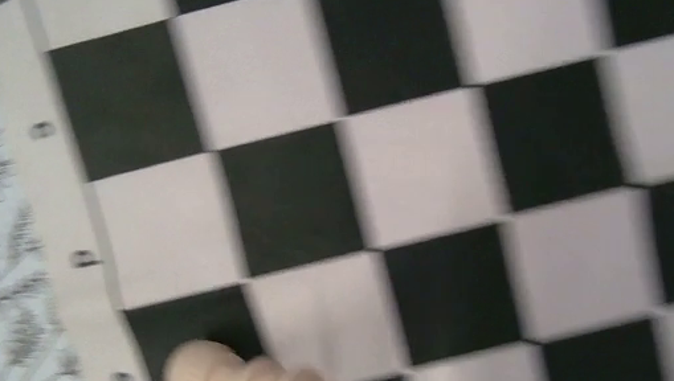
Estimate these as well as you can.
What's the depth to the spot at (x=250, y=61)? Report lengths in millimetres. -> Approx. 163 millimetres
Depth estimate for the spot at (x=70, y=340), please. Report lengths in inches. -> Approx. 7 inches
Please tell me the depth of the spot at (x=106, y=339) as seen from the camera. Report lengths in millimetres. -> Approx. 170 millimetres
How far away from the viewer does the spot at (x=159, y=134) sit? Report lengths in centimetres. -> Approx. 17 centimetres
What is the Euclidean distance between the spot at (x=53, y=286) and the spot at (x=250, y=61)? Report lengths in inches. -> Approx. 3 inches
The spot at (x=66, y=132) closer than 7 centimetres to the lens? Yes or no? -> No
